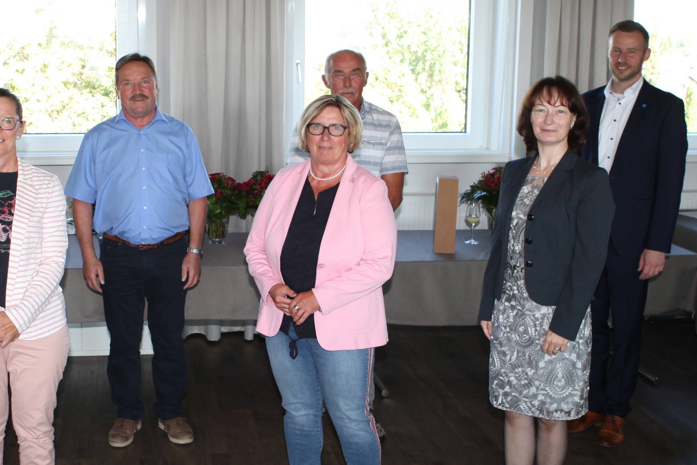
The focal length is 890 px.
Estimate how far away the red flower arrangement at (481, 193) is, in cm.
491.4
